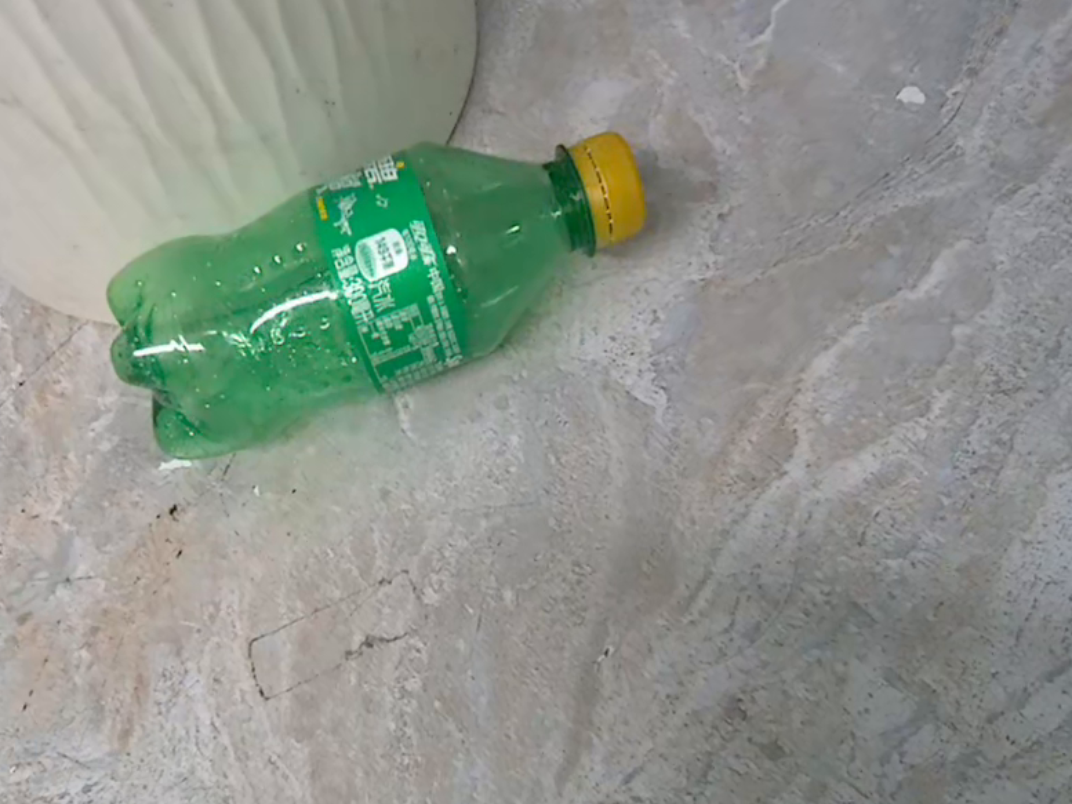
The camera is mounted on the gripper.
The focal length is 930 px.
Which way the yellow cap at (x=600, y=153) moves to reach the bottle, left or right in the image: left.
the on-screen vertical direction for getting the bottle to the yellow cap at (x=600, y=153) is up
